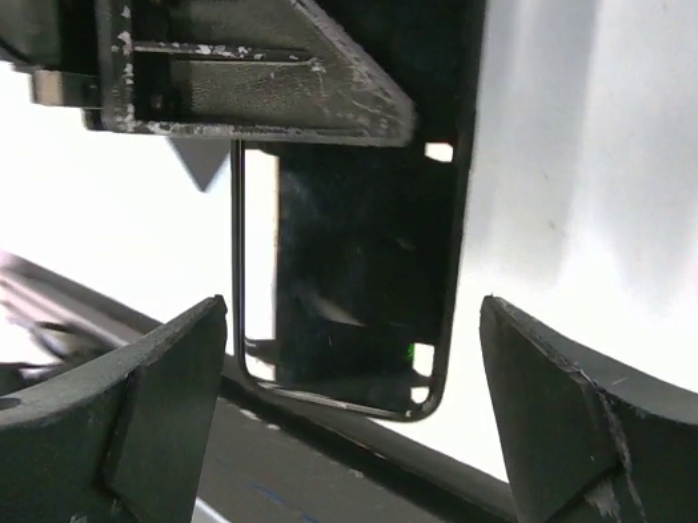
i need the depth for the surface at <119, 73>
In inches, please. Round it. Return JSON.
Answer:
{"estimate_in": 6}
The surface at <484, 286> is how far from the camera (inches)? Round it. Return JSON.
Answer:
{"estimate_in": 10}
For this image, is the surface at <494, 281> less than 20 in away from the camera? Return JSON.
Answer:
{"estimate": true}
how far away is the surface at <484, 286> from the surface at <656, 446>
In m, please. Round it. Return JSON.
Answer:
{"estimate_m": 0.19}
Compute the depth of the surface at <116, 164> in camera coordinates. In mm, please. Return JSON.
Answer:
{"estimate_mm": 439}
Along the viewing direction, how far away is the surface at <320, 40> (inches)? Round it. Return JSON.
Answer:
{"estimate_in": 6}
